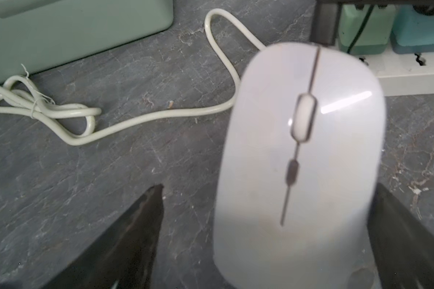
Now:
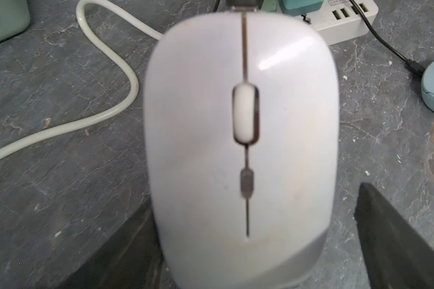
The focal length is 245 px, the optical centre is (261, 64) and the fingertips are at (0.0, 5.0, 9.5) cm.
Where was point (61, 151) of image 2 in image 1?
[176, 130]
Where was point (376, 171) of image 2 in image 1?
out of view
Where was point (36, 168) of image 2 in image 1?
[157, 139]
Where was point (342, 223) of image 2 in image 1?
out of view
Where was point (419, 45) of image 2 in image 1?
out of view
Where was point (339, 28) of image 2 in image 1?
out of view
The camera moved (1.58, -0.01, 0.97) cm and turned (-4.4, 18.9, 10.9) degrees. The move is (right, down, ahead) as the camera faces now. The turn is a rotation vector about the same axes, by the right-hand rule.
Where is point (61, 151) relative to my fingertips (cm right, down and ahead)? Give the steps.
Match in image 1: (176, 130)
Lens distortion: small
With the camera's turn undone = (176, 130) rotated by (4.4, -18.9, -10.9) degrees = (89, 146)
Parallax in x = 89 − 61 = 28 px
Pixels from centre = 89 − 261 = -172 px
Depth = (focal length × move right − pixels from centre × move ahead) / parallax = (245 × 1.58 − (-172) × 0.97) / 28 = (387.1 − (-166.84)) / 28 = 553.94 / 28 = 19.8 cm
Right of the camera ≈ -16.3 cm
Down from the camera ≈ 6.6 cm
Offset = (right, down, depth) − fingertips = (-16.3, 6.6, 19.8) − (0.0, 5.0, 9.5) = (-16.3, 1.6, 10.3) cm
Is that point where the fingertips would close? no
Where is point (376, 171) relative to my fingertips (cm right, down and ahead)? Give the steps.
Match in image 1: out of view, so can't triangulate
Depth ≈ 19.8 cm
Right of the camera ≈ 9.2 cm
Down from the camera ≈ 8.2 cm
Offset = (right, down, depth) − fingertips = (9.2, 8.2, 19.8) − (0.0, 5.0, 9.5) = (9.2, 3.2, 10.3) cm
Is that point where the fingertips would close? no
